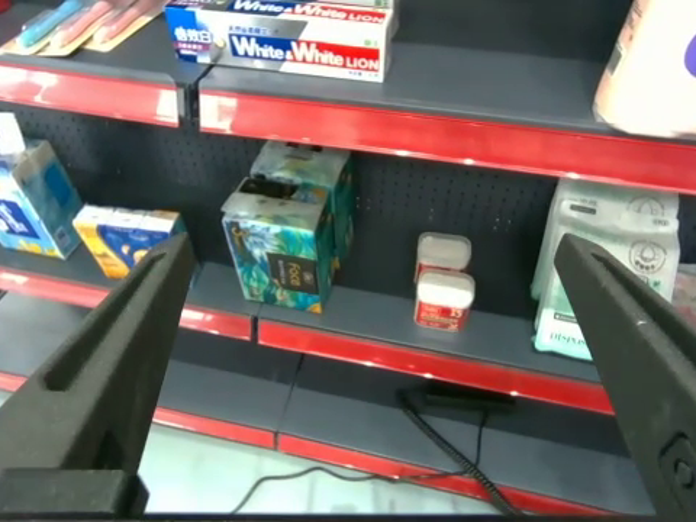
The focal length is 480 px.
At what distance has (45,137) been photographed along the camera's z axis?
91.1 centimetres

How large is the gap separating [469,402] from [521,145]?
2.286 feet

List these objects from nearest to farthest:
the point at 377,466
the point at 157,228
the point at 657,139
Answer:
the point at 657,139 < the point at 157,228 < the point at 377,466

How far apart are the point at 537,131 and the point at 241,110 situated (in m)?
0.27

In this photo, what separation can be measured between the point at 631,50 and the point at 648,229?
15.84 inches

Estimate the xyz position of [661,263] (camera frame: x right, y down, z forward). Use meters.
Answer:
(0.448, 0.003, 0.676)

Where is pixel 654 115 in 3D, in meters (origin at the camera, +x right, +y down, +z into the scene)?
(0.252, -0.120, 0.390)

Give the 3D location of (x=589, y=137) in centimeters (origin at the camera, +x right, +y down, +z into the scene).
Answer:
(20.8, -10.7, 41.0)

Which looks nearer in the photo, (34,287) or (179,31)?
(179,31)

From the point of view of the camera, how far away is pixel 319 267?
67.2 cm

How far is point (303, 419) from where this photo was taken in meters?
0.95

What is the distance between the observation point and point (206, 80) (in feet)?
1.52

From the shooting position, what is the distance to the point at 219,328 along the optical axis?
0.74m

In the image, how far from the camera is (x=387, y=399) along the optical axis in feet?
3.25

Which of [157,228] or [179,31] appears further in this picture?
[157,228]

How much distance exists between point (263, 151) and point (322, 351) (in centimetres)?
31.6

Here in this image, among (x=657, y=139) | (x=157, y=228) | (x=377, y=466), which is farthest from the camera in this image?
(x=377, y=466)

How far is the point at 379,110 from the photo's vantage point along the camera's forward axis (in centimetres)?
43.3

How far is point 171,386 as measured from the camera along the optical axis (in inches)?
38.89

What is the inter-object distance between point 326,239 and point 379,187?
211 millimetres

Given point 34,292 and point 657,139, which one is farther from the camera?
point 34,292

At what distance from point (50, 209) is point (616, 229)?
872 mm

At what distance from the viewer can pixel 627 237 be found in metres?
0.69
